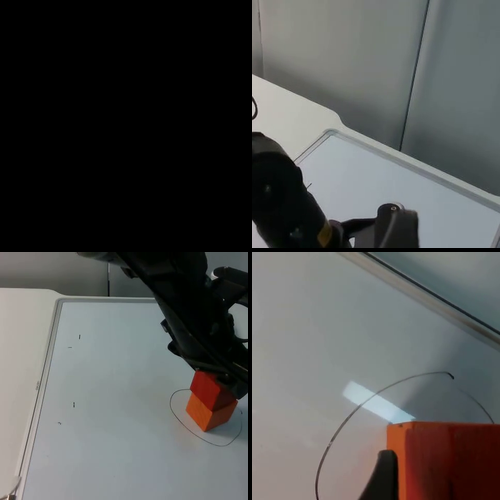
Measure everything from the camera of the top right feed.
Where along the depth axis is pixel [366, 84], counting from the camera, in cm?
Depth: 91.3 centimetres.
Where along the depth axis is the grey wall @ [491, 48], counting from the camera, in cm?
Depth: 72.2 centimetres.
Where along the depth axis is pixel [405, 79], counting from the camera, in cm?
Depth: 85.2 centimetres.
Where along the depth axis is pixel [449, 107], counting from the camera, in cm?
Depth: 83.0 centimetres.
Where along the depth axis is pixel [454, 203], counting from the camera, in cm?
Depth: 76.2 centimetres.
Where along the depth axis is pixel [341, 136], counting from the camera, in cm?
Depth: 87.0 centimetres.
